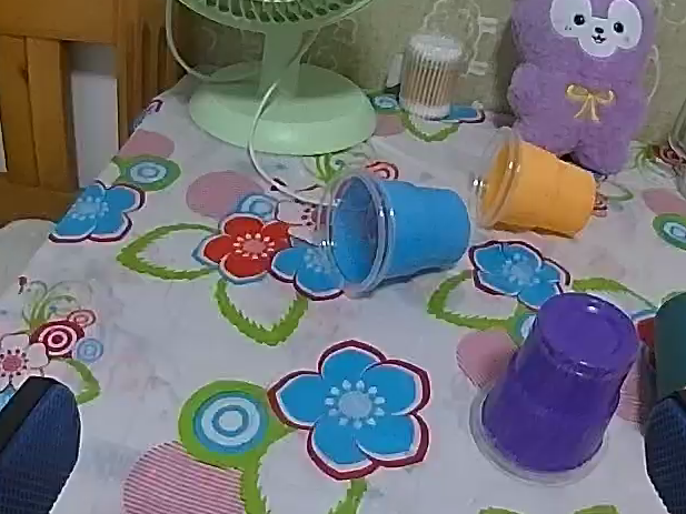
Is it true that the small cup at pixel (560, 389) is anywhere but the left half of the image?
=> yes
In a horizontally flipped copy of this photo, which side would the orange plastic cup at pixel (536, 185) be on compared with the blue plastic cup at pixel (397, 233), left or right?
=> left
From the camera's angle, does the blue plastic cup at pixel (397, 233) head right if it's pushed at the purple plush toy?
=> yes
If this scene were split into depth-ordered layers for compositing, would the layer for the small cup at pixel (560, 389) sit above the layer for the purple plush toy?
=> yes
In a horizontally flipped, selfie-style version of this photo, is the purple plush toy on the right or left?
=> left
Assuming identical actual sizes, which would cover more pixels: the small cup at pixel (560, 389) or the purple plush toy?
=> the small cup
